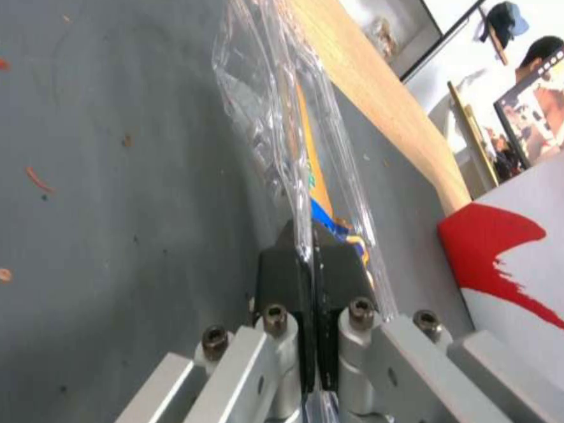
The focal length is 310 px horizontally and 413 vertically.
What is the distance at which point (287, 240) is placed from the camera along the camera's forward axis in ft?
0.437

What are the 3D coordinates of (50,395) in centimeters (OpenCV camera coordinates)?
(-6.3, 3.8, 8.2)

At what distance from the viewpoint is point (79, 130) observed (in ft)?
0.382

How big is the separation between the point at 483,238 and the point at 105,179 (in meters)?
0.384

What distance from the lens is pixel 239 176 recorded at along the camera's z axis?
171 mm

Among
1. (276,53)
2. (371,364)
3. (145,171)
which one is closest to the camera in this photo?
(371,364)

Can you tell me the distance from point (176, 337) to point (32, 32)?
4.11 inches

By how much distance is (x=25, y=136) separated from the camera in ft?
0.336

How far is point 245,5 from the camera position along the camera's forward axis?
0.166 m

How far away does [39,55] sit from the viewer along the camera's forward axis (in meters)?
0.116

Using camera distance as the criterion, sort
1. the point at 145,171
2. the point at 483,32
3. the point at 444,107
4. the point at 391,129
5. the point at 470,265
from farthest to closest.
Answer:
the point at 483,32, the point at 444,107, the point at 391,129, the point at 470,265, the point at 145,171

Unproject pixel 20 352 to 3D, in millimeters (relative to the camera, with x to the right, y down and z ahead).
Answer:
(-71, 29, 81)

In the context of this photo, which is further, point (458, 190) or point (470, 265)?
point (458, 190)

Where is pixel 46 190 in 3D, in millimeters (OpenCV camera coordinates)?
(-78, -5, 101)

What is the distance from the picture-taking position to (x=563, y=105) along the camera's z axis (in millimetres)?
1132

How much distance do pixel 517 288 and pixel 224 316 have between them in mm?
337

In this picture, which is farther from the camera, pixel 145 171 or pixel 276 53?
pixel 276 53

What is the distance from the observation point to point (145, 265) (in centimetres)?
11.5

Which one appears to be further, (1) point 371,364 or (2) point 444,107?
(2) point 444,107

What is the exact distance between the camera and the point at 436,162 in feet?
1.935

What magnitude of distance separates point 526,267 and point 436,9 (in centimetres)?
255.4

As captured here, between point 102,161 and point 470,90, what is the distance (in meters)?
1.875

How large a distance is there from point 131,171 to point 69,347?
0.182 ft
